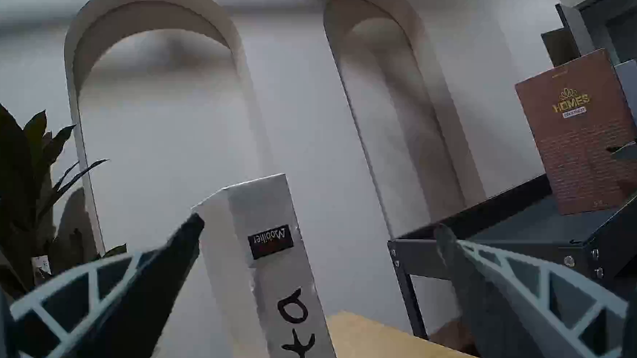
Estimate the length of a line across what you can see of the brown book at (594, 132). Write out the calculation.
True size ≈ 17.2 cm
Endpoints: (539, 152), (632, 119)
Apparent size = √((632 - 539)² + (152 - 119)²) = 99 px
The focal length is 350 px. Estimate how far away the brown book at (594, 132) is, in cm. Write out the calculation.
Distance = focal length × true size / apparent size = 350 × 17.2 / 99 = 60.8 cm
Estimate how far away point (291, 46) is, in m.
1.846
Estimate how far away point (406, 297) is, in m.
0.623
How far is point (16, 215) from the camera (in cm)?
99.5
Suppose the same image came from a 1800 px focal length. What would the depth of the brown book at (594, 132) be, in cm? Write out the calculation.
Distance = focal length × true size / apparent size = 1800 × 17.2 / 99 = 312.7 cm
